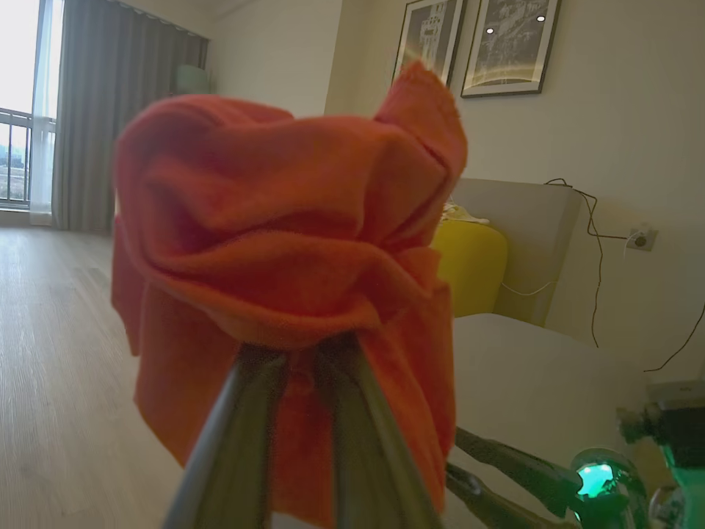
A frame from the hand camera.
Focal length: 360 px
Which is the more faraway one, point (348, 373) or point (76, 379)?
Answer: Point (76, 379).
Which is the more faraway one, point (37, 59) or point (526, 128)?
Answer: Point (37, 59).
Which is the more faraway one, point (449, 53) or point (465, 342)?
Answer: Point (449, 53).
How far does point (518, 204) lie from the point of view of this shot? Round it.
Answer: 1.5 m.
If I drew a straight line from point (465, 342) to point (518, 204), how long would it be? Round it.
Answer: 0.8 m.
